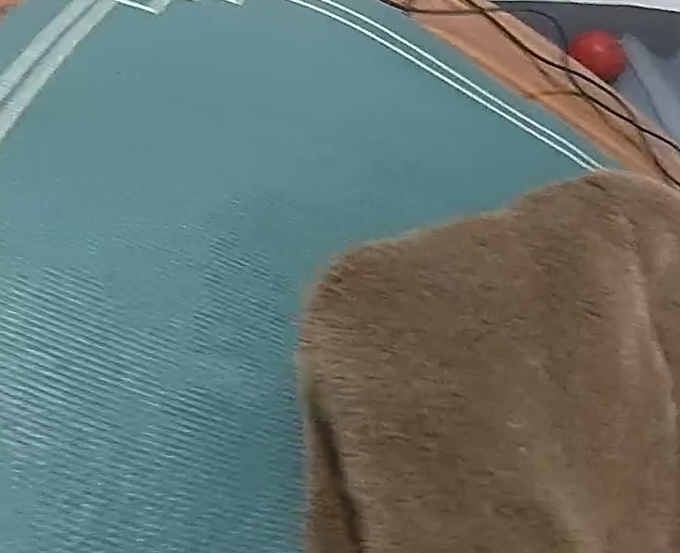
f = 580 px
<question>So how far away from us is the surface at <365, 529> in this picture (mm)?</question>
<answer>about 99mm</answer>
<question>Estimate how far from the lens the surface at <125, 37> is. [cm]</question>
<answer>about 24.2cm</answer>
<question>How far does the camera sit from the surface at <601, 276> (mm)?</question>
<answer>about 125mm</answer>
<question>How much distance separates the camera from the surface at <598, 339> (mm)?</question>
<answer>about 118mm</answer>
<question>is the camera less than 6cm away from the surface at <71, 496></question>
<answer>nope</answer>
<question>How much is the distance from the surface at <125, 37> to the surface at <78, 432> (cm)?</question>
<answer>about 18.4cm</answer>
